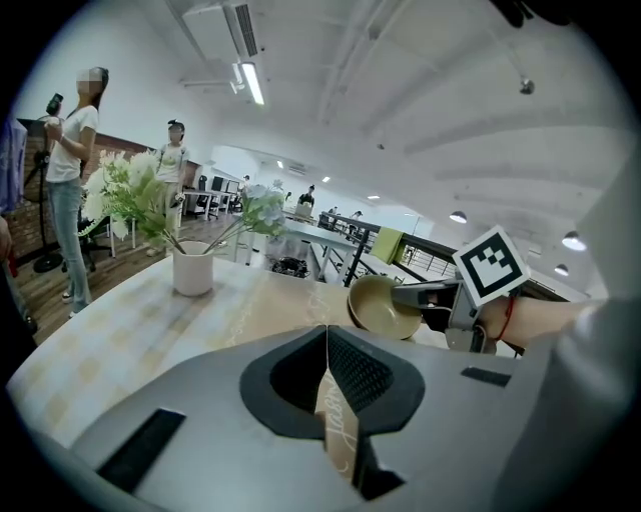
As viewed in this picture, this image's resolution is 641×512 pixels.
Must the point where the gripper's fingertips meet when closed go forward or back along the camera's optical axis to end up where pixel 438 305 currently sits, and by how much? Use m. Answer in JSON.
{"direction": "forward", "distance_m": 0.060}

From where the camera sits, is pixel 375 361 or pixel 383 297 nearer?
pixel 375 361

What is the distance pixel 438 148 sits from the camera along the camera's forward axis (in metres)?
2.673

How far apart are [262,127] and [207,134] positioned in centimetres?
138.7

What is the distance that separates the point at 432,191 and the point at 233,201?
6.469 meters

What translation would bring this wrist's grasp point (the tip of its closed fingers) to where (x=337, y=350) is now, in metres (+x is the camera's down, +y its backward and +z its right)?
(0.010, 0.021, 0.001)

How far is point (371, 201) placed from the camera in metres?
5.042

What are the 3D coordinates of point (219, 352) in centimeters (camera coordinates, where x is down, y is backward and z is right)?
(5.2, -6.2, -5.5)

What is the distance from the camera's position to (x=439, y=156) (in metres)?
2.930

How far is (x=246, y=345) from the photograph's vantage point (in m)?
0.073

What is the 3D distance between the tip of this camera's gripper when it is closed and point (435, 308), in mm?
157

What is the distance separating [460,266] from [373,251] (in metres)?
1.176

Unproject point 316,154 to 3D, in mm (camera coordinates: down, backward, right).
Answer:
(-2548, -3424, -165)

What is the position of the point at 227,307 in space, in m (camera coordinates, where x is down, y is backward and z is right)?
(0.103, -0.256, -0.185)

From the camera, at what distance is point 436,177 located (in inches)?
143.52

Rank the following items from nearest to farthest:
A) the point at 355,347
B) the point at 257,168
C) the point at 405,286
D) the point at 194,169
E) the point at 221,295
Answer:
the point at 355,347 < the point at 405,286 < the point at 221,295 < the point at 194,169 < the point at 257,168

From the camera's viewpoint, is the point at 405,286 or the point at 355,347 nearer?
the point at 355,347

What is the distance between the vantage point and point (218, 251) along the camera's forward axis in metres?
2.058

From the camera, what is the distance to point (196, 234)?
2.326 meters

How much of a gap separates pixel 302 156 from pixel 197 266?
4.064m

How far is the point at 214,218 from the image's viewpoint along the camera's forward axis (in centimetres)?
370.2

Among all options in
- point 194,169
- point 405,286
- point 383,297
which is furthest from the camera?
point 194,169

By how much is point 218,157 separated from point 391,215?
575.8 cm

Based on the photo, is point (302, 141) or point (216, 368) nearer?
point (216, 368)

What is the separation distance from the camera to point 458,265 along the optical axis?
0.137 metres

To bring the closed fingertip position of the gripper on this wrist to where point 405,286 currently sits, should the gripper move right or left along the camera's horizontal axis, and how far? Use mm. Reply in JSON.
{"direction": "right", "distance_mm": 120}

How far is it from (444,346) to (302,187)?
567.5cm
